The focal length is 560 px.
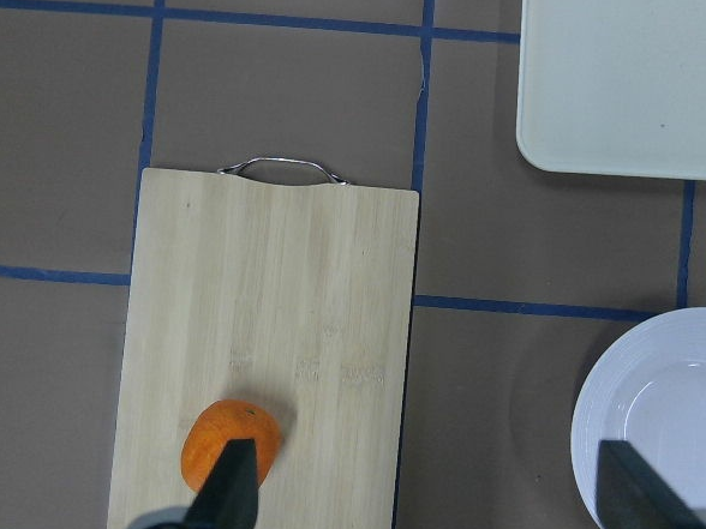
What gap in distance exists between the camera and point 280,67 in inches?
19.74

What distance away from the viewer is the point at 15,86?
507mm

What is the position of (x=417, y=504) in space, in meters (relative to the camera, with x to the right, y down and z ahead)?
(0.057, 0.212, 0.488)

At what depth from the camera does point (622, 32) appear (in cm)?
49.2

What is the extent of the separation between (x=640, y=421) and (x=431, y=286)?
0.215 metres

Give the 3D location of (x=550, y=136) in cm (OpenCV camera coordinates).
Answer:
(17.5, -11.4, 49.1)

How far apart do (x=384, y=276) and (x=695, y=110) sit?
31.4 cm

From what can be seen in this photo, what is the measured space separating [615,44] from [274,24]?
0.305 metres

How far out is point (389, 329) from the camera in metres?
0.481

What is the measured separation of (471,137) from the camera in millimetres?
495

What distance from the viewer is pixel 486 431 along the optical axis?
489 mm

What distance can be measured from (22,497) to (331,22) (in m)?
0.507

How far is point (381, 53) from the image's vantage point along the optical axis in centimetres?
49.9

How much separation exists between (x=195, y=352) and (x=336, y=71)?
27.8 centimetres

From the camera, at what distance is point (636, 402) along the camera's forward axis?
475 millimetres

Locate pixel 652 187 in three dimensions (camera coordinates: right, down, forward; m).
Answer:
(0.266, -0.068, 0.490)

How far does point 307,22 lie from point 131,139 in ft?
0.623

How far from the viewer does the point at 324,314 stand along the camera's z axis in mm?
482
